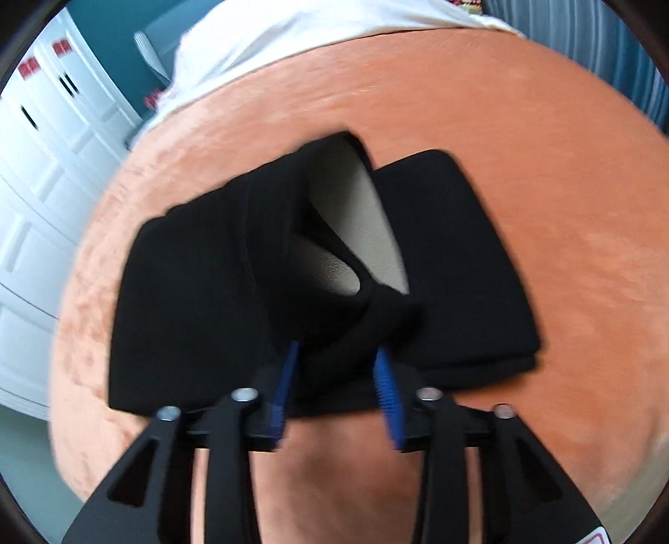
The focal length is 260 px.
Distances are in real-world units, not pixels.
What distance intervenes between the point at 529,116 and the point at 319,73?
1.419 ft

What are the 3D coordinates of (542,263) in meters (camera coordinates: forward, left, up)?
(0.148, -0.153, 0.014)

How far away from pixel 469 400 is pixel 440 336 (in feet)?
0.156

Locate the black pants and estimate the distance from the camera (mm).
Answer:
(188,293), 173 mm

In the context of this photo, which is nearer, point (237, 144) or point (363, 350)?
point (363, 350)

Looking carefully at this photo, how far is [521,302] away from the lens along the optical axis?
0.388ft

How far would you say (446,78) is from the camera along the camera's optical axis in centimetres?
30.8

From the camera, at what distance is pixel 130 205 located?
0.402 m

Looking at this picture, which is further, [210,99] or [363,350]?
[210,99]

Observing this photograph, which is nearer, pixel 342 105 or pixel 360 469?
pixel 360 469

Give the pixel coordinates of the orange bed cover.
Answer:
(544, 147)

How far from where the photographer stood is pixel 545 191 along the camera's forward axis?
17.2 centimetres

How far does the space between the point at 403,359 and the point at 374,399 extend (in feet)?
0.088

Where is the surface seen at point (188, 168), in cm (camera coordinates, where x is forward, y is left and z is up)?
(36.9, 25.9, 19.8)

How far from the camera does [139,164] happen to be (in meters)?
0.529

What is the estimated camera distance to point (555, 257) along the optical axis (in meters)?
0.146

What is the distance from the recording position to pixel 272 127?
0.342m

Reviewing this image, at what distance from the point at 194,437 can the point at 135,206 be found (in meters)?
0.520

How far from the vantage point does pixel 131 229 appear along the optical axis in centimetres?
34.4
